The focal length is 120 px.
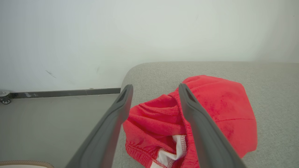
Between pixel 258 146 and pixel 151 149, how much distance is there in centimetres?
19.1

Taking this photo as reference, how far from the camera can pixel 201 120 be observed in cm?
7.2

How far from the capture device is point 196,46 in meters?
0.669

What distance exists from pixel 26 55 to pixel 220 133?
0.870m

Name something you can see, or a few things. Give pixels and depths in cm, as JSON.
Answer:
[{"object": "clothing", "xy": [217, 109], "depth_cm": 18.7}]

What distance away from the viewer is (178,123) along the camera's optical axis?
0.609ft

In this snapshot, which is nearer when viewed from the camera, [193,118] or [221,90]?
[193,118]

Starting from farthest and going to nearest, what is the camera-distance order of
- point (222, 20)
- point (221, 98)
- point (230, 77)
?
point (222, 20) → point (230, 77) → point (221, 98)

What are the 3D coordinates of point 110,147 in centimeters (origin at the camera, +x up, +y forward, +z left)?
(-3.6, 6.4, 2.2)

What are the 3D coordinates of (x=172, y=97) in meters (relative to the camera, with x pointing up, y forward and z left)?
(-0.024, 0.205, -0.042)

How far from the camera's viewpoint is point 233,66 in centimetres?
44.5

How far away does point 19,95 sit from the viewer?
71.5 centimetres

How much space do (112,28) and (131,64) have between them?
219 mm

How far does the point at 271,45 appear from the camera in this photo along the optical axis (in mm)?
718

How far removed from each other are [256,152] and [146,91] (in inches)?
9.75

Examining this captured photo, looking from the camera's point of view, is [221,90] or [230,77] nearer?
[221,90]

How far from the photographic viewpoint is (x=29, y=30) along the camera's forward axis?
0.509 metres

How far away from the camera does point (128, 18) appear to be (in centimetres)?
53.7
